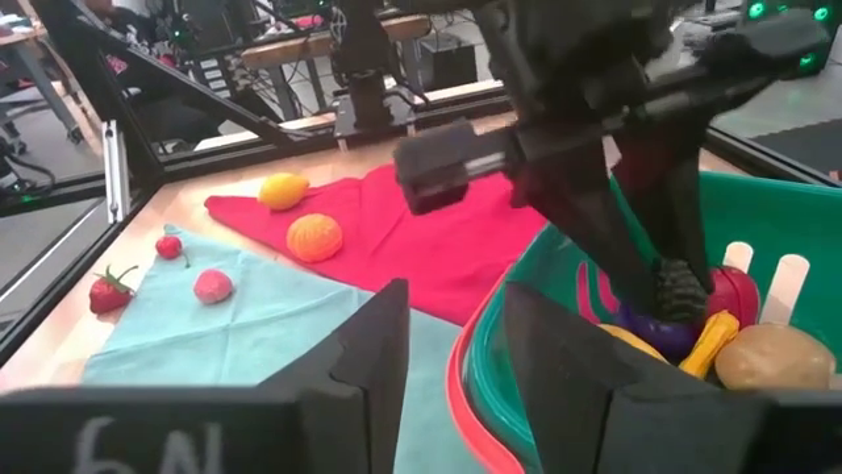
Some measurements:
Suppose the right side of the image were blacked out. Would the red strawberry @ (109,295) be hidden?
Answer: no
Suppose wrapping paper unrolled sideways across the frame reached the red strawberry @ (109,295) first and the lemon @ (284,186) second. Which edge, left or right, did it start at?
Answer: left
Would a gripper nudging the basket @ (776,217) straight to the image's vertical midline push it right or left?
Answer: left
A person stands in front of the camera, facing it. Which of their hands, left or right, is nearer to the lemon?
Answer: right
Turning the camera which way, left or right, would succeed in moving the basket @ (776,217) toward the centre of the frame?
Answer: right
